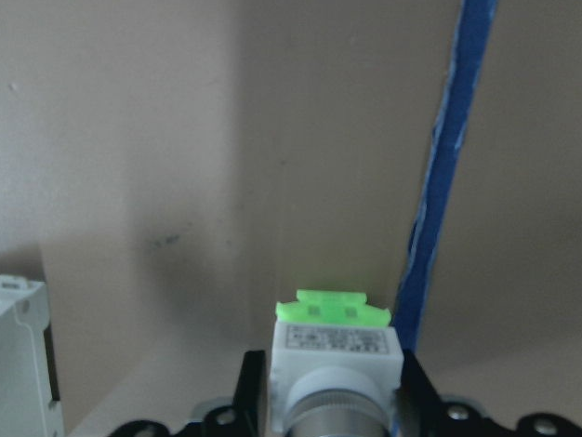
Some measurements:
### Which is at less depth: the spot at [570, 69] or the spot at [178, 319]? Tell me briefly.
the spot at [570, 69]

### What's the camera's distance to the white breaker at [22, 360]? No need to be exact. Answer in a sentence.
The white breaker at [22, 360] sits about 14 centimetres away.

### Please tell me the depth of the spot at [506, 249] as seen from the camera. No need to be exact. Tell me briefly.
Around 14 centimetres.

